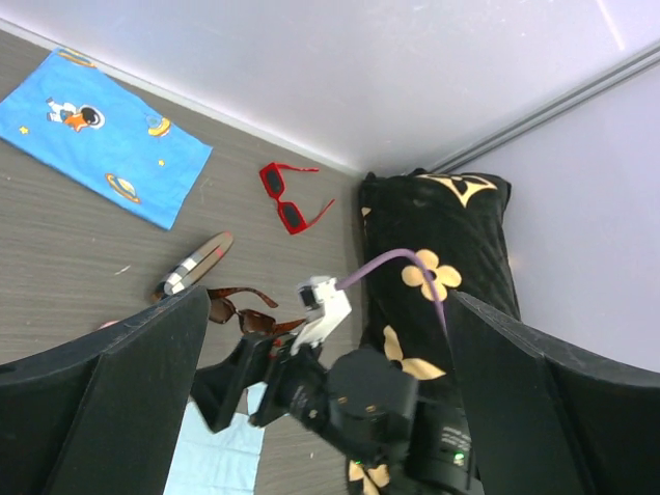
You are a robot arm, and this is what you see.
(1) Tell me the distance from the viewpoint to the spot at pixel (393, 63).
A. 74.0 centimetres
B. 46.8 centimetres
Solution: A
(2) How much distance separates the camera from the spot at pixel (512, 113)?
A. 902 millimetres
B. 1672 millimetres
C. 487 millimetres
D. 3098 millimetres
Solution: A
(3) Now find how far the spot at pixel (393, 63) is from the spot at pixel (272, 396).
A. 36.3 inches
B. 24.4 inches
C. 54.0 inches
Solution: B
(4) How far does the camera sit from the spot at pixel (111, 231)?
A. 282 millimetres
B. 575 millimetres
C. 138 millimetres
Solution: B
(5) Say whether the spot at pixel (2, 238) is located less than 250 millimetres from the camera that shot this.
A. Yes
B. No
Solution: B
